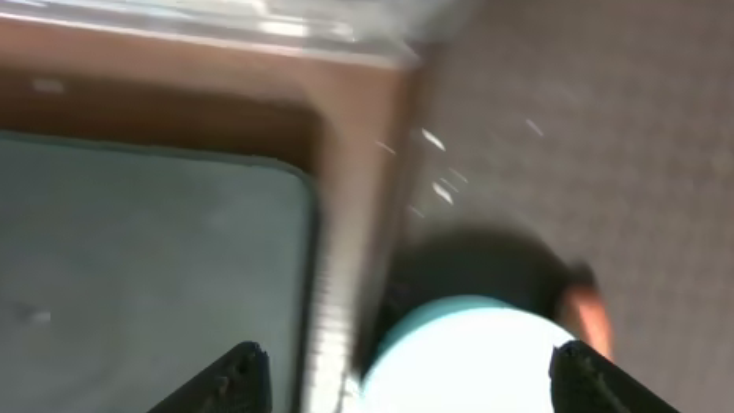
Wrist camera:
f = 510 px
How far is the bowl at 468,385 from me, looking through this camera (cm)? Just the number.

26.9

How far is point 630,357 from me, looking through this camera (cm)? Just the number.

28.0

Could you figure out which of point 227,3 and point 342,334 is farther away?

point 342,334

How far is point 342,334 from the bowl at 468,385 (cm)? Just the number.

7.1

